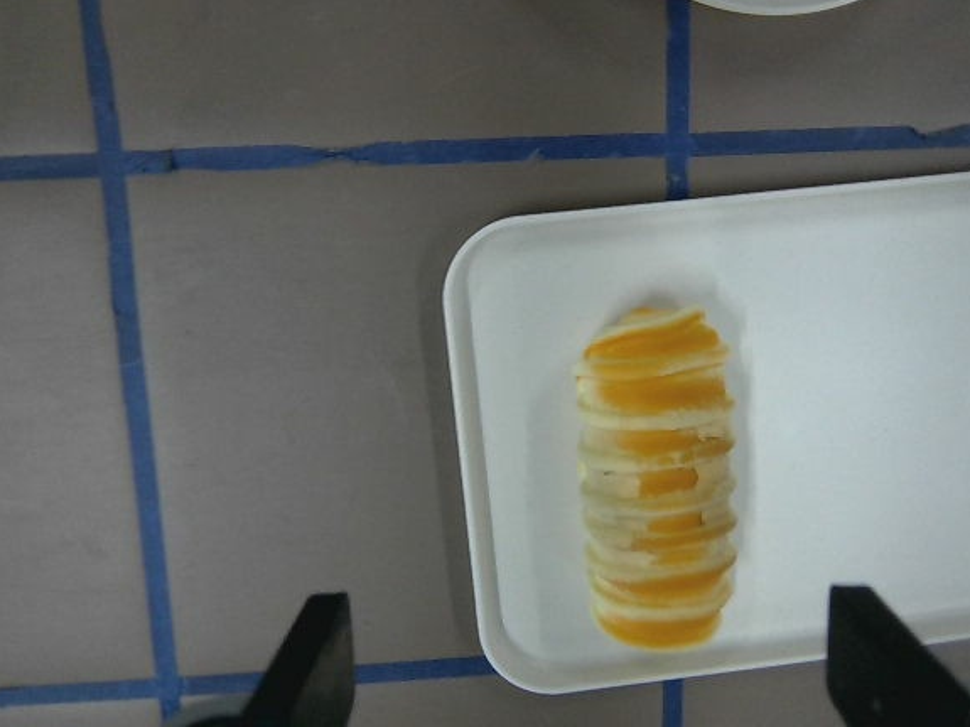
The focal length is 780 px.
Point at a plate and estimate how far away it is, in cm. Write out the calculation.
Pixel: (888, 312)
Edges: (748, 196), (795, 661)
Apparent span = √((795 - 748)² + (661 - 196)²) = 467 px
Real span ≈ 22.3 cm
Depth = focal length · real span / apparent span = 780 · 22.3 / 467 = 37.2 cm
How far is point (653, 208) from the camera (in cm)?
32.8
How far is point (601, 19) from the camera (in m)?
0.325
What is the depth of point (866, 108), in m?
0.339
